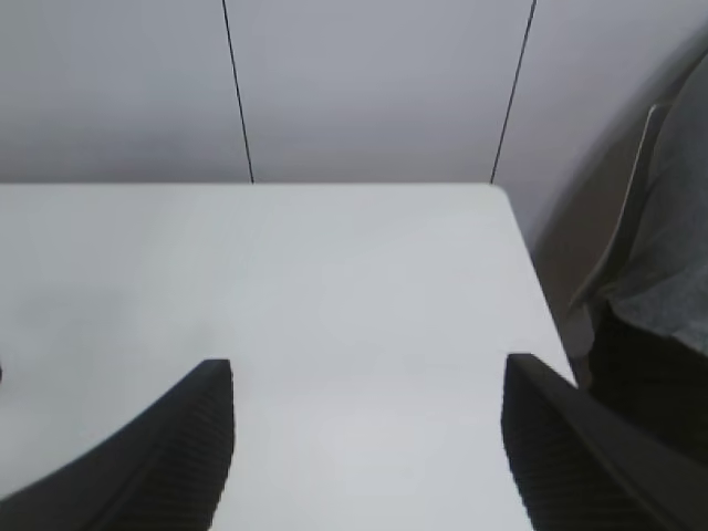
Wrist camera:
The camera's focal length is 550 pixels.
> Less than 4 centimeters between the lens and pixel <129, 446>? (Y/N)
N
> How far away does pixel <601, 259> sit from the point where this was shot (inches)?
Estimated at 33.6 inches.
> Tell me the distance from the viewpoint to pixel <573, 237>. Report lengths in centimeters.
About 88.5 centimeters from the camera.
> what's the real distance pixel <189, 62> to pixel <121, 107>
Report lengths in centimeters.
11.1 centimeters or so.
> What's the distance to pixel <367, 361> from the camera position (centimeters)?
Close to 53.4 centimeters.
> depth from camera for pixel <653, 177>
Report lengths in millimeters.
About 700 millimeters from the camera.
